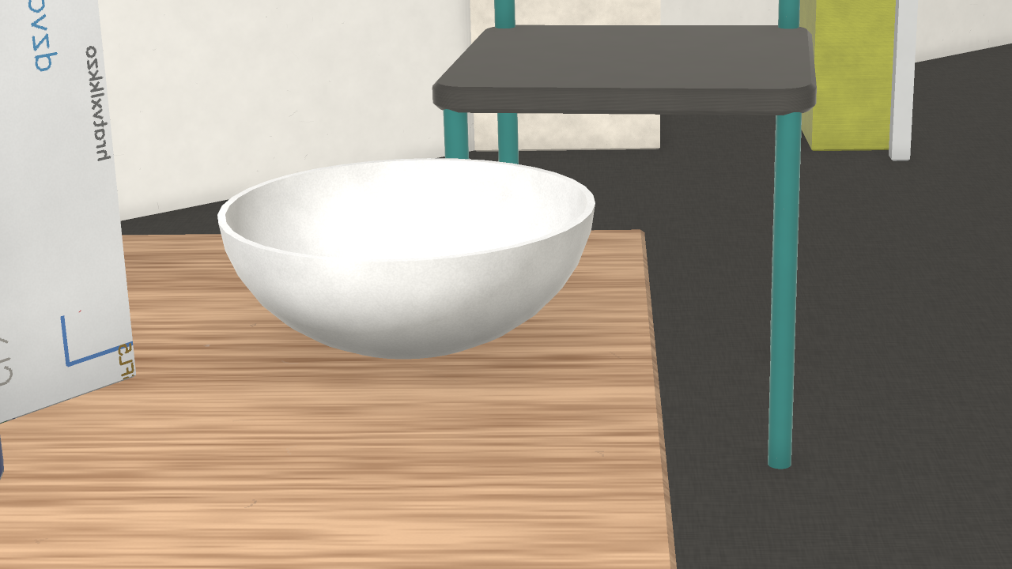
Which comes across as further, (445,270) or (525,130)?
(525,130)

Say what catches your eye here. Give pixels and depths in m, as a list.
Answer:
- bowl [408,227]: 0.730 m

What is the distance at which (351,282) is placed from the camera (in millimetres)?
599

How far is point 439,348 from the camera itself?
0.631 meters

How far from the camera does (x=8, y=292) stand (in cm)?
59.0

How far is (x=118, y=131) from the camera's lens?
10.053ft

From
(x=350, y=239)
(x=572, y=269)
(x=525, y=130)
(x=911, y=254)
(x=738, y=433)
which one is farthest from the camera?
(x=525, y=130)

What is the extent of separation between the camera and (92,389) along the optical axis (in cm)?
62.5

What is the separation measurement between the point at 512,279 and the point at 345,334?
2.57 inches

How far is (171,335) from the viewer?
682 mm

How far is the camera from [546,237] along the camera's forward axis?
61.6 centimetres

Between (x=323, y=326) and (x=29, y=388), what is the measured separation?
0.107 metres

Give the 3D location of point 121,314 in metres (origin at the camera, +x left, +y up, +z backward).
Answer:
(0.143, -0.011, -0.628)

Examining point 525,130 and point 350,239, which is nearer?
point 350,239

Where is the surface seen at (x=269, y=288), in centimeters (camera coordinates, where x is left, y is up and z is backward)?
(8.7, -0.2, -62.1)

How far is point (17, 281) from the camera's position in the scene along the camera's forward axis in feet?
1.942

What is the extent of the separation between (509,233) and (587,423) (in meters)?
0.150

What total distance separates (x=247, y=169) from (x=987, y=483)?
1.718 m
